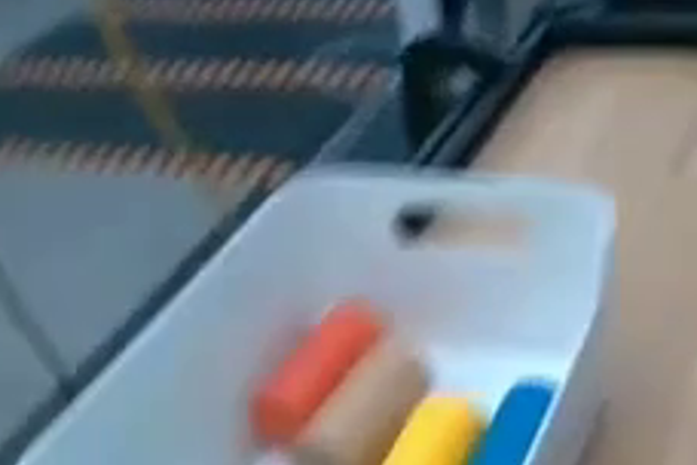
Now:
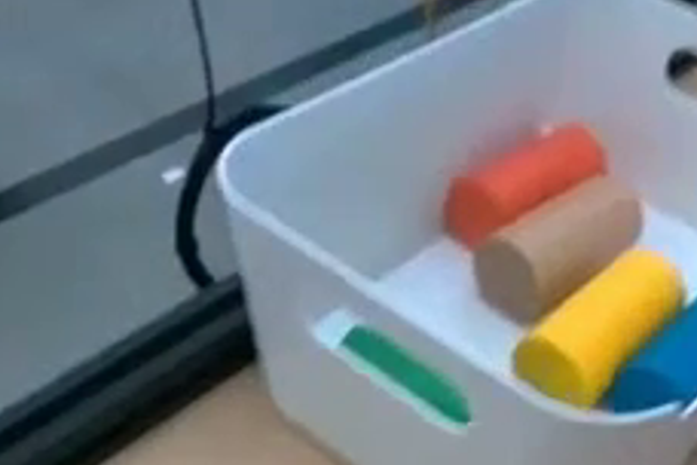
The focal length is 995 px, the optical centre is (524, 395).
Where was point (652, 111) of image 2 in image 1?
[405, 267]
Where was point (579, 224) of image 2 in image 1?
[370, 396]
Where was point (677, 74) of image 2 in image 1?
[417, 230]
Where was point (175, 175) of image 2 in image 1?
out of view
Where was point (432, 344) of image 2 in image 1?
out of view
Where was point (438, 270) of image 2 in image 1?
out of view
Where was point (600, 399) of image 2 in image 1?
out of view
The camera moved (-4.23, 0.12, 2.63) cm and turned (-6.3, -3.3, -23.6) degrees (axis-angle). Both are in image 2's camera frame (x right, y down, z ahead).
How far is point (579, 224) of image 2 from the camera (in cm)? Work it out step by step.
Match in image 1: (370, 396)
Lens distortion: small
With the camera's turn undone = (370, 396) rotated by (6.3, 3.3, 23.6) degrees = (460, 239)
Shift in x = 460 - 579 = -119 px
Pixels from centre = 460 - 524 = -64 px
Depth = (focal length * move right - pixels from centre * move ahead) / shift = (995 * (-4.23) - (-64) * 2.63) / (-119) = (-4208.85 - (-168.32)) / (-119) = -4040.53 / (-119) = 34.0 cm
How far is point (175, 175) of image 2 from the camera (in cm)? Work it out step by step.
Match in image 1: out of view, so can't triangulate
Depth by eye ~ 168.5 cm
